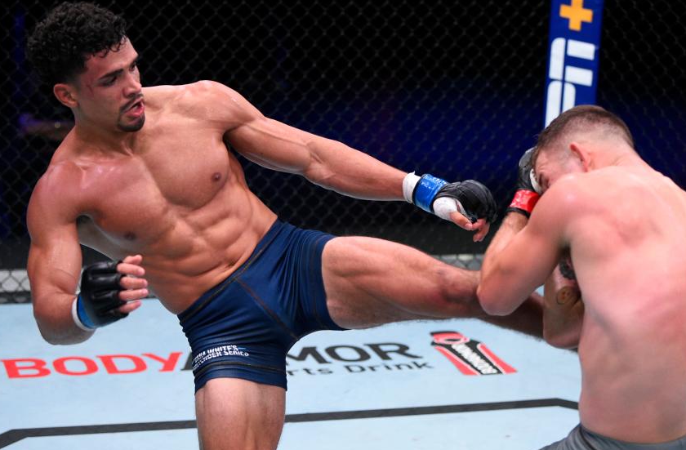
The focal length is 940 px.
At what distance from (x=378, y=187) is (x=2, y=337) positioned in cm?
241

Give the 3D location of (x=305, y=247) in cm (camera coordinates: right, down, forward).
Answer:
(-10, 6, 258)

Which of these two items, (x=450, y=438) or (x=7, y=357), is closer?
(x=450, y=438)

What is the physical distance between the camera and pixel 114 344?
13.9 feet

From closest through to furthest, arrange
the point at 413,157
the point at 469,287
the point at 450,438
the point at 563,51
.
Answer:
the point at 469,287 < the point at 450,438 < the point at 563,51 < the point at 413,157

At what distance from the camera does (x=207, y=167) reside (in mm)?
2533

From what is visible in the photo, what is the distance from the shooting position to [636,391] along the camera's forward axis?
172 cm

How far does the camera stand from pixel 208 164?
8.31ft

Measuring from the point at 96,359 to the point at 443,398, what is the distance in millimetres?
1504

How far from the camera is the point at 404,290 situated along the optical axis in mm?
2381

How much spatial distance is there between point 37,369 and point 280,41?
3033 millimetres

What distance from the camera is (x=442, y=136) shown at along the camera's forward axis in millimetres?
6587

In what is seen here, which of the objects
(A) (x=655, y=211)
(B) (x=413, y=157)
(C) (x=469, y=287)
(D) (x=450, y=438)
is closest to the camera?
(A) (x=655, y=211)

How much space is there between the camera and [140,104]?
2.45 meters

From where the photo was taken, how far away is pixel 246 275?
8.37 feet

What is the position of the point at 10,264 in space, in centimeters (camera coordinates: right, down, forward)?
(-187, 22, 533)

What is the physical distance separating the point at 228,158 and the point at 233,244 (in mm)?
241

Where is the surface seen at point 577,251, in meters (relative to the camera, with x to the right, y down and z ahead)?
(0.44, 0.05, 1.74)

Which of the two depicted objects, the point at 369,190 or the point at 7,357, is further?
the point at 7,357

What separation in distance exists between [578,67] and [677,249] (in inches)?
129

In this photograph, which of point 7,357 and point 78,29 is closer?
point 78,29

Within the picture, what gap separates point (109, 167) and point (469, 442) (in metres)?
1.56

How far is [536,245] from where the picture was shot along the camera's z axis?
70.5 inches
